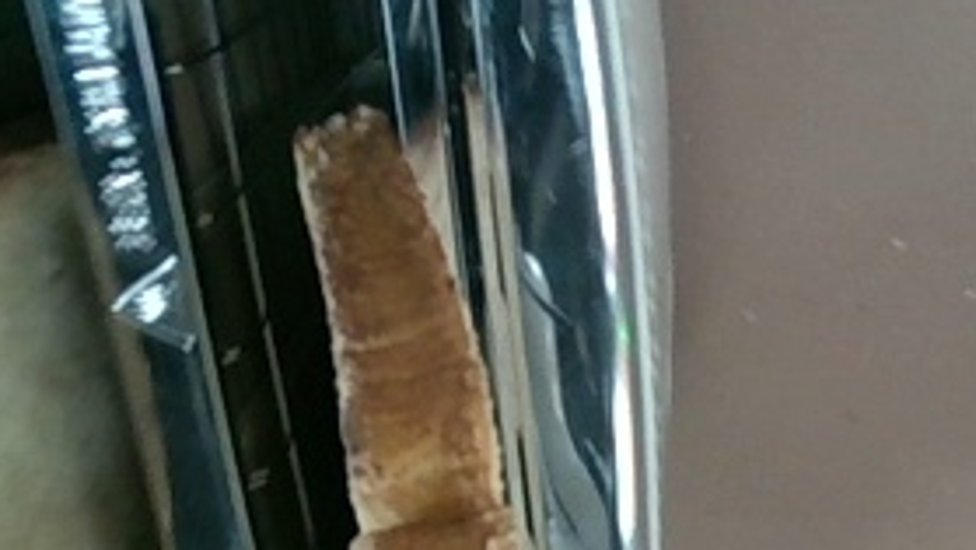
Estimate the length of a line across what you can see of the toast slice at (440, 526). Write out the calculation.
True size ≈ 1.4 cm
Edge pixels: (359, 535), (516, 518)
Size in the image = √((516 − 359)² + (535 − 518)²) = 158 px
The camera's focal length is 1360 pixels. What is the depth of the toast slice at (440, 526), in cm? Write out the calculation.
Distance from the camera = focal length × true size / size in the image = 1360 × 1.4 / 158 = 12.1 cm
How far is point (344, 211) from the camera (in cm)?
13.0
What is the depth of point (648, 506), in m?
0.236
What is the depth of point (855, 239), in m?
0.391
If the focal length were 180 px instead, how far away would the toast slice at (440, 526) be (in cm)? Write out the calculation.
Distance from the camera = focal length × true size / size in the image = 180 × 1.4 / 158 = 1.6 cm
